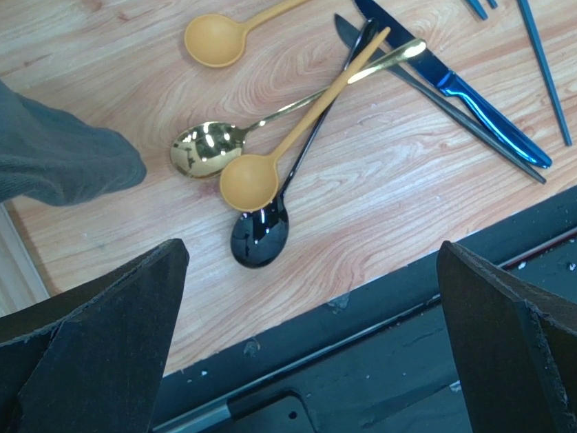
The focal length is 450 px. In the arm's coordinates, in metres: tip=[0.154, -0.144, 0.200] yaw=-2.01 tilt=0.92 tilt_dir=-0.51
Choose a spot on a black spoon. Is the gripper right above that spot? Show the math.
Black spoon: pixel (260, 232)
Spot straight below the gripper: (288, 231)
Error right in the image ≈ -0.020 m
Error up in the image ≈ 0.000 m
Image right, in the arm's axes = (cos(yaw), sin(yaw)) = (cos(-2.01), sin(-2.01)) = (-0.425, -0.905)
Image up, in the arm's axes = (-sin(yaw), cos(yaw)) = (0.905, -0.425)
Move = error right × image right + error up × image up = -0.020 × (-0.425, -0.905) + 0.000 × (0.905, -0.425) = (0.009, 0.018) m
Target = tip + move = (0.154, -0.144) + (0.009, 0.018) = (0.163, -0.126) m
Length of the move = √(0.009² + 0.018²) = 0.02012 m
Lined up (within 0.02 m)? 0.02012 ≥ 0.02, so no
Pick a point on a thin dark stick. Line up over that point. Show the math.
Thin dark stick: pixel (520, 0)
Spot straight below the gripper: (288, 231)
Error right in the image ≈ 0.185 m
Error up in the image ≈ 0.187 m
Image right, in the arm's axes = (cos(yaw), sin(yaw)) = (cos(-2.01), sin(-2.01)) = (-0.425, -0.905)
Image up, in the arm's axes = (-sin(yaw), cos(yaw)) = (0.905, -0.425)
Move = error right × image right + error up × image up = 0.185 × (-0.425, -0.905) + 0.187 × (0.905, -0.425) = (0.091, -0.247) m
Target = tip + move = (0.154, -0.144) + (0.091, -0.247) = (0.245, -0.391) m
Length of the move = √(0.091² + (-0.247)²) = 0.263 m
Lined up before the move (within 0.02 m)? 0.263 ≥ 0.02, so no
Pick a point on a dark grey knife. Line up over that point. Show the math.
Dark grey knife: pixel (345, 29)
Spot straight below the gripper: (288, 231)
Error right in the image ≈ 0.043 m
Error up in the image ≈ 0.156 m
Image right, in the arm's axes = (cos(yaw), sin(yaw)) = (cos(-2.01), sin(-2.01)) = (-0.425, -0.905)
Image up, in the arm's axes = (-sin(yaw), cos(yaw)) = (0.905, -0.425)
Move = error right × image right + error up × image up = 0.043 × (-0.425, -0.905) + 0.156 × (0.905, -0.425) = (0.123, -0.105) m
Target = tip + move = (0.154, -0.144) + (0.123, -0.105) = (0.277, -0.249) m
Length of the move = √(0.123² + (-0.105)²) = 0.162 m
Lined up before the move (within 0.02 m)? 0.162 ≥ 0.02, so no
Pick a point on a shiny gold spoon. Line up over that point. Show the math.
Shiny gold spoon: pixel (208, 145)
Spot straight below the gripper: (288, 231)
Error right in the image ≈ -0.057 m
Error up in the image ≈ 0.060 m
Image right, in the arm's axes = (cos(yaw), sin(yaw)) = (cos(-2.01), sin(-2.01)) = (-0.425, -0.905)
Image up, in the arm's axes = (-sin(yaw), cos(yaw)) = (0.905, -0.425)
Move = error right × image right + error up × image up = -0.057 × (-0.425, -0.905) + 0.060 × (0.905, -0.425) = (0.079, 0.026) m
Target = tip + move = (0.154, -0.144) + (0.079, 0.026) = (0.233, -0.118) m
Length of the move = √(0.079² + 0.026²) = 0.083 m
Lined up before the move (within 0.02 m)? 0.083 ≥ 0.02, so no
